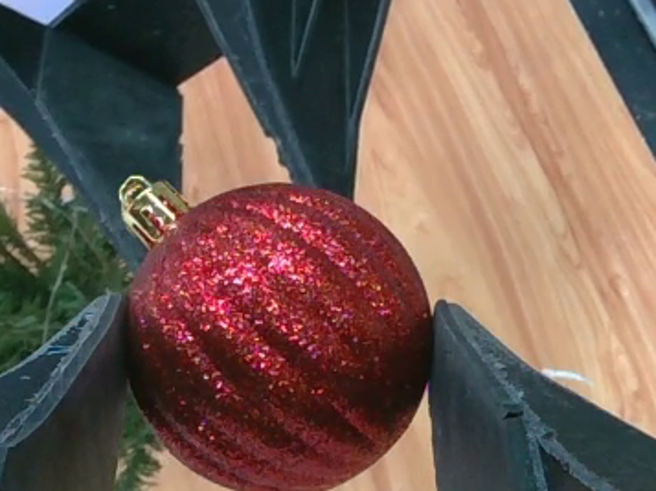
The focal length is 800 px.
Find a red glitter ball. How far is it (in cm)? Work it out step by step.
Pixel: (276, 296)
Opposite edges: (131, 340), (430, 340)
Apparent size = 430 - 131 = 299 px
True size: about 5.0 cm
Distance = focal length * true size / apparent size = 800 * 5.0 / 299 = 13.4 cm
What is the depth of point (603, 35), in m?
0.583
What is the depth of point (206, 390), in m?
0.126
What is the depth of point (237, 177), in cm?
73.8
